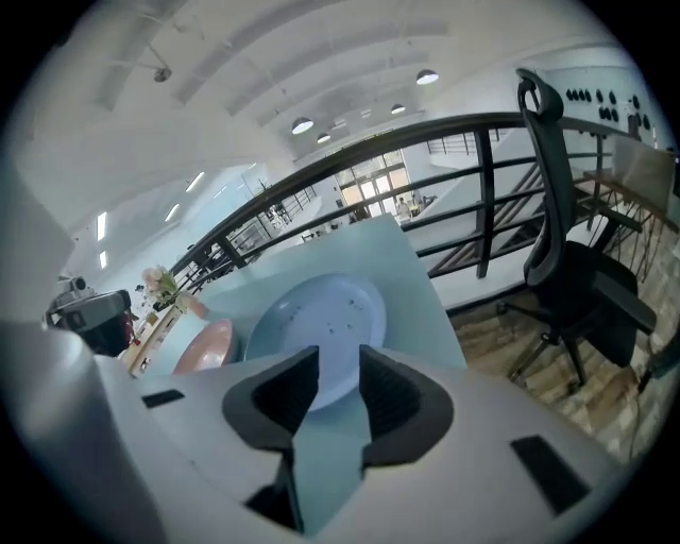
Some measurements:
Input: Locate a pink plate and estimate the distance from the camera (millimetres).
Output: (205, 350), 331 millimetres
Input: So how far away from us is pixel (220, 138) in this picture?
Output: Measured from the camera, pixel (220, 138) is 2442 millimetres away.
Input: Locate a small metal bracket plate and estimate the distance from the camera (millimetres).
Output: I don't see any small metal bracket plate in this image.
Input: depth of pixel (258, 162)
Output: Pixel (258, 162) is at a depth of 3769 millimetres.
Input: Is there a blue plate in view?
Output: yes
